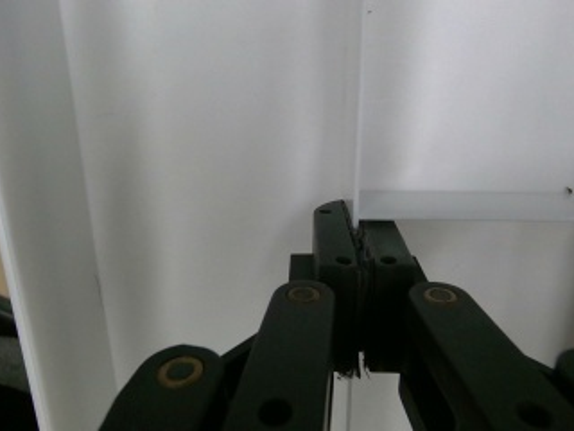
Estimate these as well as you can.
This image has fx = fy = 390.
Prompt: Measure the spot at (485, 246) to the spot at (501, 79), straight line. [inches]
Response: 2.9

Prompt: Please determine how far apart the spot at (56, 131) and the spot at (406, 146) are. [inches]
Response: 5.9

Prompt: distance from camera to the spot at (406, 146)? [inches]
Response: 6.6

